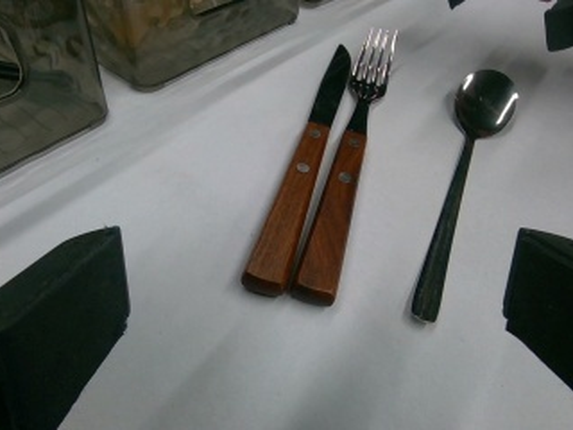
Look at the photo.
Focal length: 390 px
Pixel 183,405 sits 113 mm from the camera.
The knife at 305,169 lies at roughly 174 mm from the camera.
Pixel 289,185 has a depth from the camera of 166 mm.
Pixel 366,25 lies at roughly 306 mm from the camera.
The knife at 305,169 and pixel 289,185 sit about 13 mm from each other.
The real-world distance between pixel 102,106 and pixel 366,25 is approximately 217 mm.
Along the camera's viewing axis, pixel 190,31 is 208 mm out.
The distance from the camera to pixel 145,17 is 182 mm.
